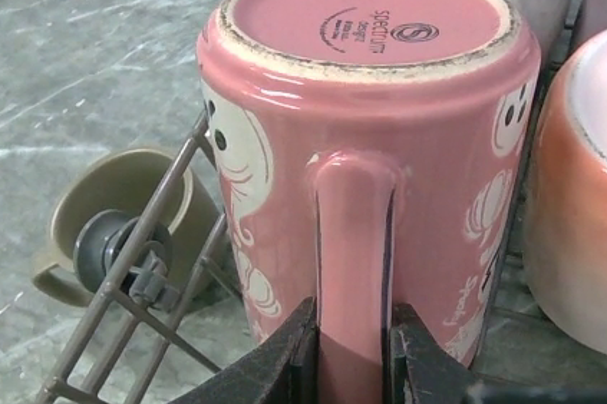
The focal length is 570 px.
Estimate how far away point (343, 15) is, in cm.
12.9
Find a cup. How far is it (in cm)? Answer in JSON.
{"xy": [368, 86], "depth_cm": 10.5}
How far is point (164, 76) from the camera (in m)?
0.362
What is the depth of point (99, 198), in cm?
25.6
